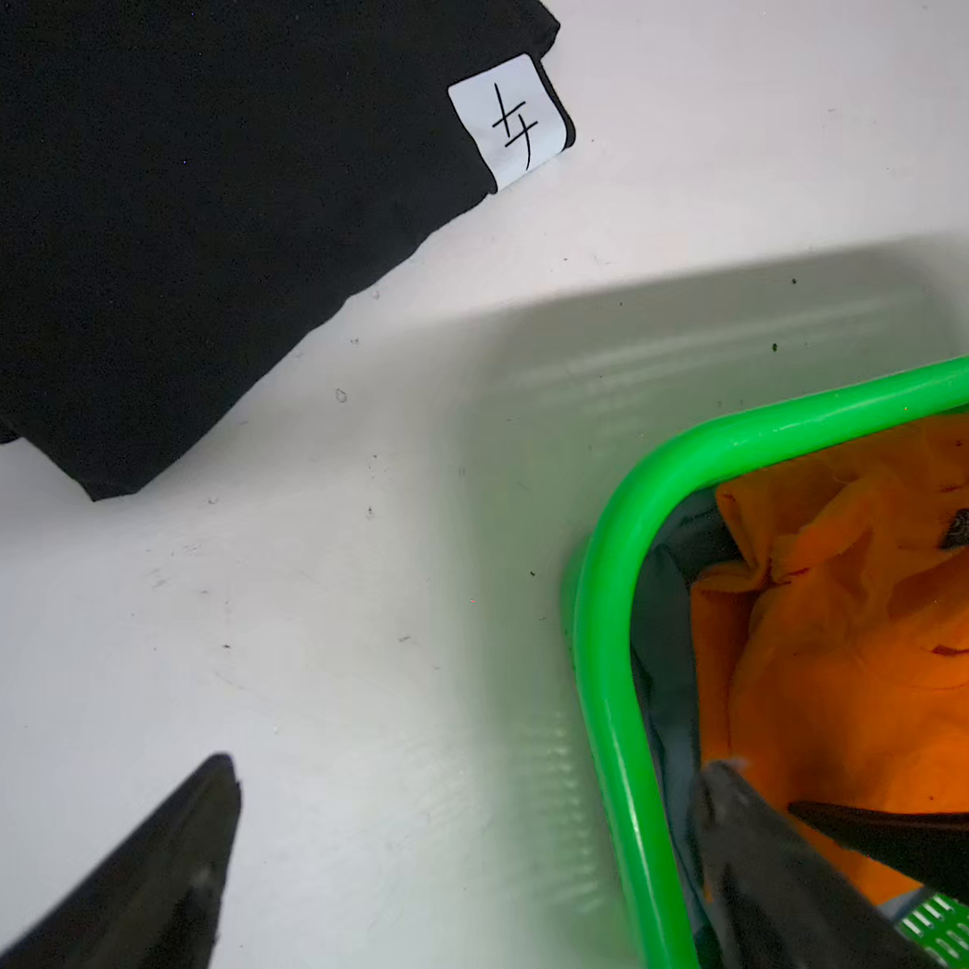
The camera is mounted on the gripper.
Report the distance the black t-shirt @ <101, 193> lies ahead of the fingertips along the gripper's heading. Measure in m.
0.161 meters forward.
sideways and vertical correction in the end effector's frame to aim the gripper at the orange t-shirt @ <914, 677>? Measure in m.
It's 0.179 meters right and 0.080 meters down in the gripper's frame.
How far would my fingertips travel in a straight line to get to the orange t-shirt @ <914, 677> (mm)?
My estimate: 221 millimeters.
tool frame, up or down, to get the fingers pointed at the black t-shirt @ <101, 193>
In the end effector's frame, pointing straight at the black t-shirt @ <101, 193> requires the gripper to move up.
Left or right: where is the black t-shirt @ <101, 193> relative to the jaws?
Going by the photo, left.
